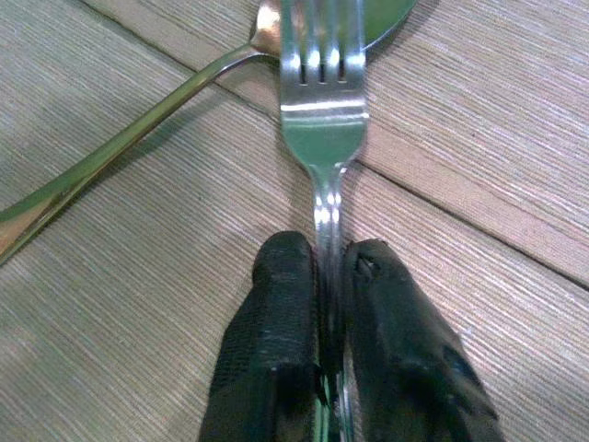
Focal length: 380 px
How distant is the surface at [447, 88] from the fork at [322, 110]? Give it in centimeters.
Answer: 4.5
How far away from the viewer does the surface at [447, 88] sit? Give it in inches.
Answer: 4.7
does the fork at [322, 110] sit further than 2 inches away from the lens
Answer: Yep.
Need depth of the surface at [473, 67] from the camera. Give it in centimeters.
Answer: 12.1
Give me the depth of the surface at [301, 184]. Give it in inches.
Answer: 4.6
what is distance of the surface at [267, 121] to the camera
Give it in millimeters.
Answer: 124
